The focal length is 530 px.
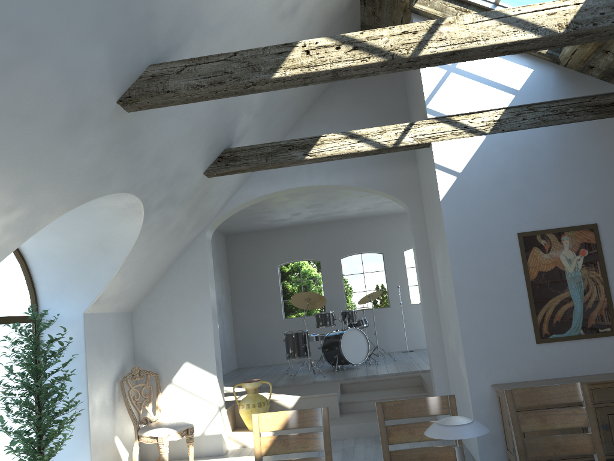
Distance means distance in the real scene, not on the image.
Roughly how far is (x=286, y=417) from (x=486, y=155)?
10.9ft

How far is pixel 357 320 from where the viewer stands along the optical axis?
9.66 m

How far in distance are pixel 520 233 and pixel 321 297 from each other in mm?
4495

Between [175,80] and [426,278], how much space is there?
157 inches

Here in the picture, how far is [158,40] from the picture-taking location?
3.49 metres

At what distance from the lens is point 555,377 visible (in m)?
4.89

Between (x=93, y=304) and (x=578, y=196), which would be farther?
(x=93, y=304)

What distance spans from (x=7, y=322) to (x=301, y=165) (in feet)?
12.0

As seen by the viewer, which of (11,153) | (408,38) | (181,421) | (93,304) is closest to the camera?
(11,153)

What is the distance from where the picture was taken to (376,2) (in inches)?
221

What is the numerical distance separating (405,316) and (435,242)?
5791mm

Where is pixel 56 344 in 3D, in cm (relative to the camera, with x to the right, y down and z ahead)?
(-261, 119, 552)

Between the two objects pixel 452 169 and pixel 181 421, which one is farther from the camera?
pixel 181 421

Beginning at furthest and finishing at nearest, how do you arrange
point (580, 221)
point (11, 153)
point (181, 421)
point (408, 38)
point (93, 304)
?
point (181, 421)
point (93, 304)
point (580, 221)
point (408, 38)
point (11, 153)

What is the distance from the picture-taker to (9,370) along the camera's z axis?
4711 millimetres

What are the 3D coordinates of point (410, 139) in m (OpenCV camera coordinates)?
(1.04, -0.91, 5.35)

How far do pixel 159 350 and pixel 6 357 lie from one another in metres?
1.86

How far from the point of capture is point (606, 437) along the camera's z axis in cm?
447

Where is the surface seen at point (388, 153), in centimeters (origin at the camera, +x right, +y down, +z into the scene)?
(102, -95, 663)

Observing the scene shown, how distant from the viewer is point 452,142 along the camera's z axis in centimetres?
528

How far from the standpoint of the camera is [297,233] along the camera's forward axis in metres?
11.9

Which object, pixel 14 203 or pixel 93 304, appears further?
pixel 93 304

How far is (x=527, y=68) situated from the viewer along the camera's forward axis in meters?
5.31
